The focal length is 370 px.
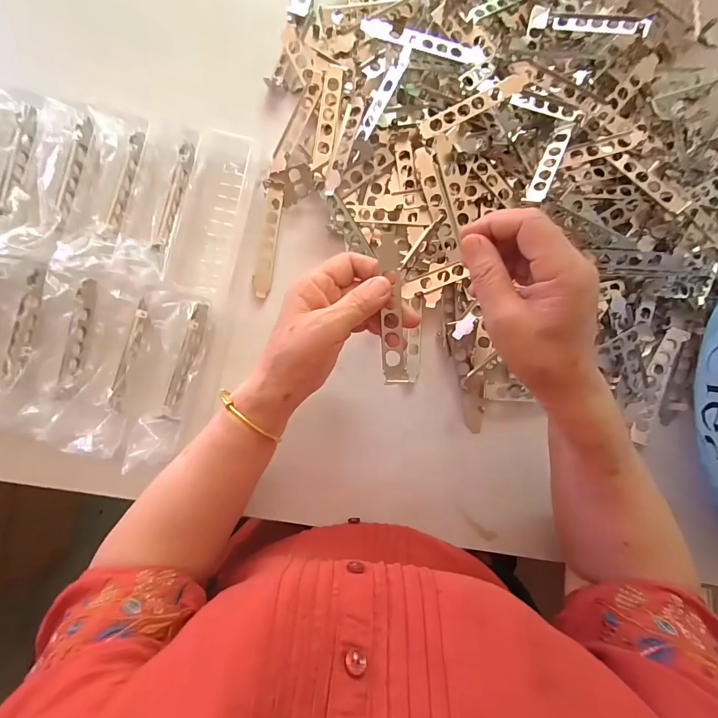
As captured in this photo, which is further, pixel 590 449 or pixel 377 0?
pixel 377 0

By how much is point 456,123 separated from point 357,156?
10.5cm

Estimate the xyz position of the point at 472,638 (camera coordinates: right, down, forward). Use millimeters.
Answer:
(67, 165, 219)

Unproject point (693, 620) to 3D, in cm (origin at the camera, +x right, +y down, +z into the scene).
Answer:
(24.7, 19.3, 27.5)

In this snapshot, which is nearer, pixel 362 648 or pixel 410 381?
pixel 362 648

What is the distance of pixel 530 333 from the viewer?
0.795ft

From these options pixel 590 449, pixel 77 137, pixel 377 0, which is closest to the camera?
pixel 590 449

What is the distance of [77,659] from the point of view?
9.05 inches

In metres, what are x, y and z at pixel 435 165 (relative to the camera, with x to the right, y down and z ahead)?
(0.077, -0.197, 0.379)

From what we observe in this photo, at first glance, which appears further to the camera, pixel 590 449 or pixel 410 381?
pixel 410 381

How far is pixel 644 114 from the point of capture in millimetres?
424

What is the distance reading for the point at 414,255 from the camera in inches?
15.04

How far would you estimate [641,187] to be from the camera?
0.385 meters

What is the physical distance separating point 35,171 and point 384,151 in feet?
1.134

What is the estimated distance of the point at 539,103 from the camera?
38.6 cm

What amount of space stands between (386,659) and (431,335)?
0.282 metres

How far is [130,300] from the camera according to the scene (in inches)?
14.26

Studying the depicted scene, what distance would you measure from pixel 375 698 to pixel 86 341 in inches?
15.48

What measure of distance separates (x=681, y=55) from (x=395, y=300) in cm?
50.3

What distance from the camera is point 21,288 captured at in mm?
359

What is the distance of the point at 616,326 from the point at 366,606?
1.200 ft

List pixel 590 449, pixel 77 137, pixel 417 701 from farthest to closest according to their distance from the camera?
1. pixel 77 137
2. pixel 590 449
3. pixel 417 701

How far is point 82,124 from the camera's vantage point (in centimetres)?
37.9
